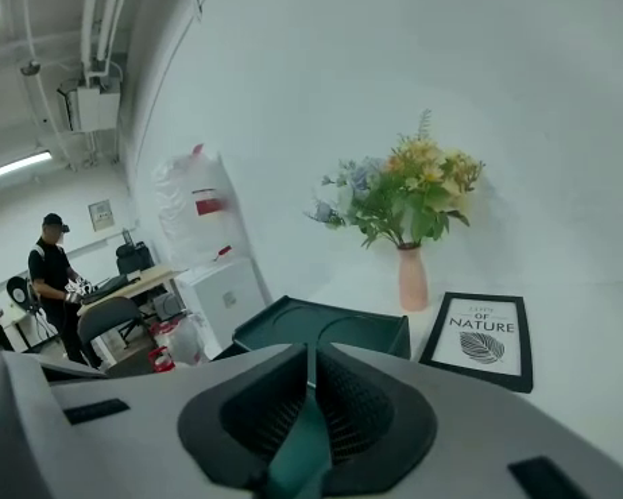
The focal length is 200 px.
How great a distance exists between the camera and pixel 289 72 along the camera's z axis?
1.493 feet

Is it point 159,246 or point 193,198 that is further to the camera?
point 159,246

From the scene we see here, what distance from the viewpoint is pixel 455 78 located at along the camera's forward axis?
0.26 meters

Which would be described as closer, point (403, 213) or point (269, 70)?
point (403, 213)

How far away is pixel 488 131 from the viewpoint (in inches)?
10.34

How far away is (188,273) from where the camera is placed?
790mm

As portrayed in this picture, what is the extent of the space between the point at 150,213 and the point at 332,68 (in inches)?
111.27

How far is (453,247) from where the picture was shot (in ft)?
1.24

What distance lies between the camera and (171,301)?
2.44m

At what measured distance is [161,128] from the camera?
119.5 cm

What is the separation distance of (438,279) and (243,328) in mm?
420

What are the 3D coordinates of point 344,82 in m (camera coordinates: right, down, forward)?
(0.077, -0.384, 0.387)

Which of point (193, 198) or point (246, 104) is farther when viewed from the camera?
point (193, 198)

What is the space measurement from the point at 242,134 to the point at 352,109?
44.3 centimetres

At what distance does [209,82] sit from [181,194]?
518mm

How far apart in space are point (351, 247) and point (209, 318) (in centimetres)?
59.9

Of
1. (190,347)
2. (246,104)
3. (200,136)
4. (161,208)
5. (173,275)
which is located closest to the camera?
(246,104)

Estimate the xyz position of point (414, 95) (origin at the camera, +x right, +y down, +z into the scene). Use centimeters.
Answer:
(20.4, -30.2, 31.6)

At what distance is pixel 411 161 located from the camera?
0.23 meters

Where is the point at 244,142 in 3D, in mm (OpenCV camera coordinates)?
(-243, -388, 667)

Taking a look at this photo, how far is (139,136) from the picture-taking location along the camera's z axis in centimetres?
172.8

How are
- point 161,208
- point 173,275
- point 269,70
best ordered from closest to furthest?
1. point 269,70
2. point 161,208
3. point 173,275

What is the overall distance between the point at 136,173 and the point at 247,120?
2.86m
